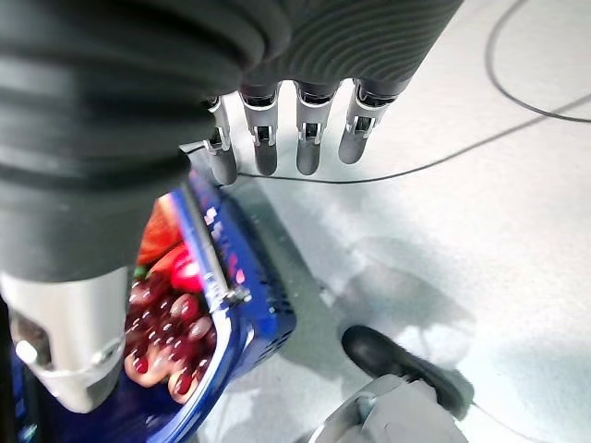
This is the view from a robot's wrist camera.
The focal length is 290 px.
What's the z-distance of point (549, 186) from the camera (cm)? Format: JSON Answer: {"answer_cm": 51.0}
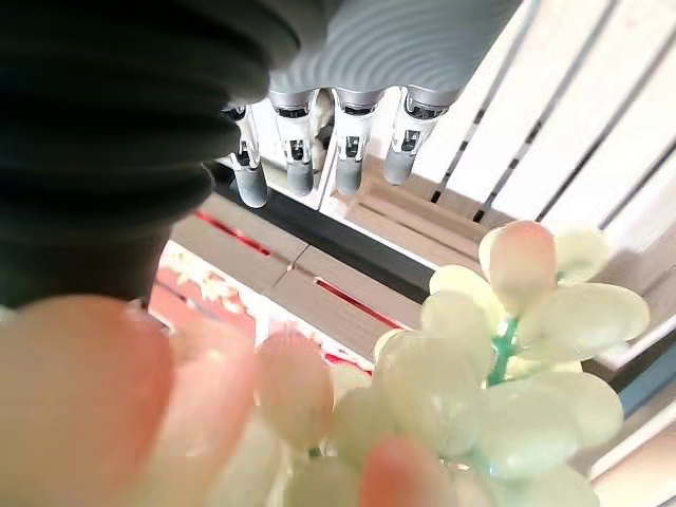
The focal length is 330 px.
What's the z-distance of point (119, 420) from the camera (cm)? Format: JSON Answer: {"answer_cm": 6.1}
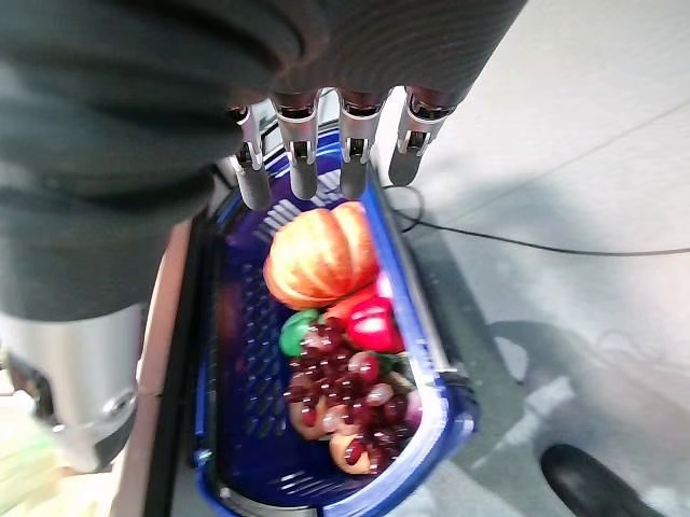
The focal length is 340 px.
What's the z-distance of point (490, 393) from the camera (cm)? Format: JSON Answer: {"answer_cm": 56.9}
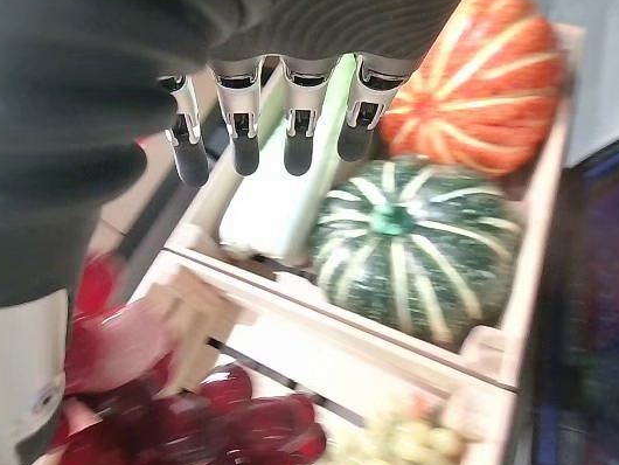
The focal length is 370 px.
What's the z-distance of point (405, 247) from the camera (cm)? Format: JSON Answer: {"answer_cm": 38.7}
